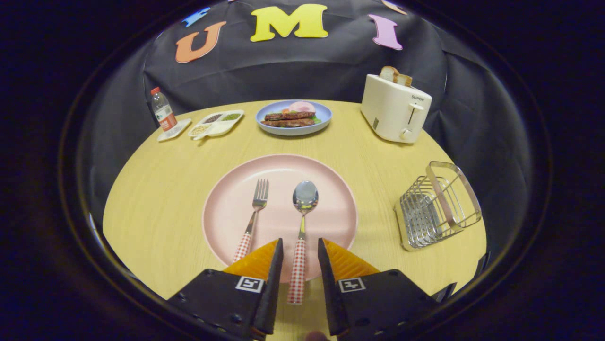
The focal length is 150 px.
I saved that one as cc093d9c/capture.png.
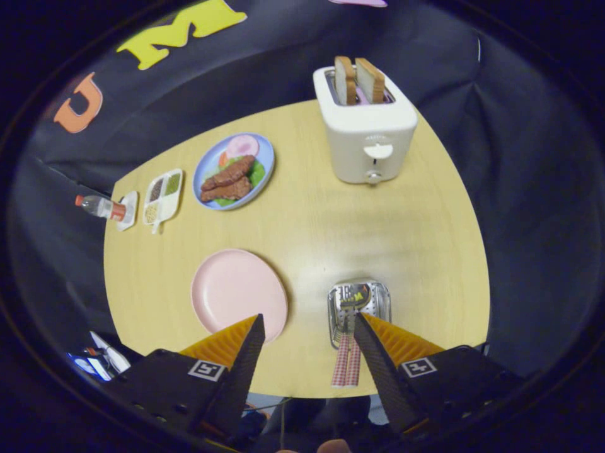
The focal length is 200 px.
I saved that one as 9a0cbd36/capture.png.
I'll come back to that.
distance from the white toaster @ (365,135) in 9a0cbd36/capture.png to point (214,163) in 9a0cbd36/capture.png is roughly thirty-six centimetres
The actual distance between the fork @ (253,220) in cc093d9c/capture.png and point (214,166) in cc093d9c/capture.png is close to seventeen centimetres.
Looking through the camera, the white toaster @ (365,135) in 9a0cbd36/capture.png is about twenty-two centimetres away.
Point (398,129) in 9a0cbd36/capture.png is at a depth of twenty centimetres.
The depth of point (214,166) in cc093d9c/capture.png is twenty-six centimetres.
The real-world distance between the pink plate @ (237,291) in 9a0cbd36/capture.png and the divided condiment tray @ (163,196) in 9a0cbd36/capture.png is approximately thirty-five centimetres.
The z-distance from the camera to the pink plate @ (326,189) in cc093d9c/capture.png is twenty-one centimetres.
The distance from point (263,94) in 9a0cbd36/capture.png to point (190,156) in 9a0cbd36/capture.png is thirty-one centimetres.
